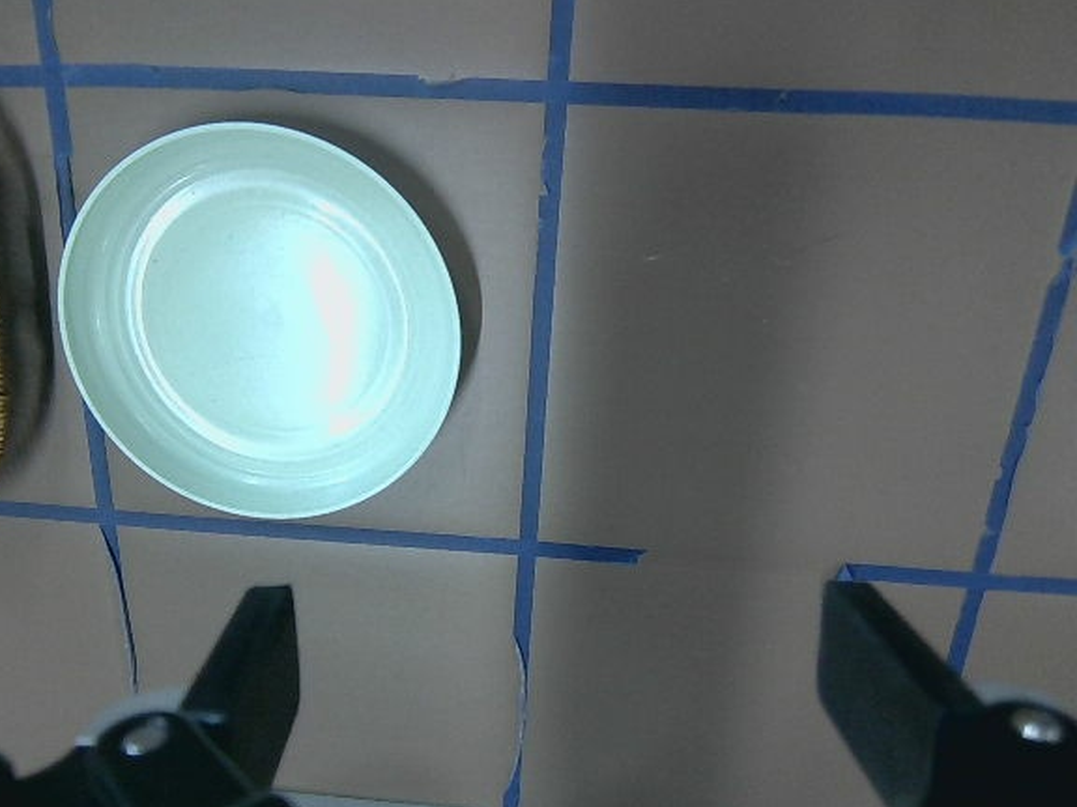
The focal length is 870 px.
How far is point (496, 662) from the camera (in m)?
0.51
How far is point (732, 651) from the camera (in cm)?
49.2
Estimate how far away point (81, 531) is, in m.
0.50
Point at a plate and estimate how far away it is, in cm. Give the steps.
Position in the image: (260, 329)
Endpoints: (60, 320), (459, 320)
Apparent size = 459 - 60 = 399 px
Physical size: about 19.7 cm
Distance from the camera = focal length * physical size / apparent size = 870 * 19.7 / 399 = 43.0 cm
